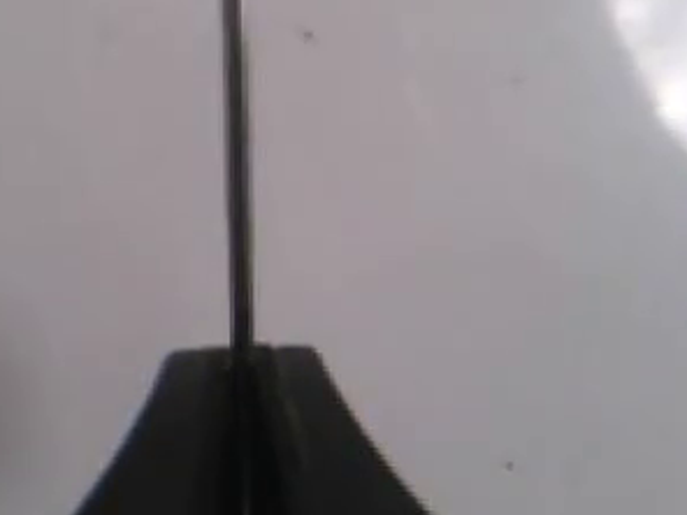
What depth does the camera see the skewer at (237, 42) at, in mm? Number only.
134
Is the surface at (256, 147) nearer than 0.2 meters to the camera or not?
yes
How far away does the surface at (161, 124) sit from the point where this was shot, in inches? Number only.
5
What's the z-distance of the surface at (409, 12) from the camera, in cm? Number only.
15
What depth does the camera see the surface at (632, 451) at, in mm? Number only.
186
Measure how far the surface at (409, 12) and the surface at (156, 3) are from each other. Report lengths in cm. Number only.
3
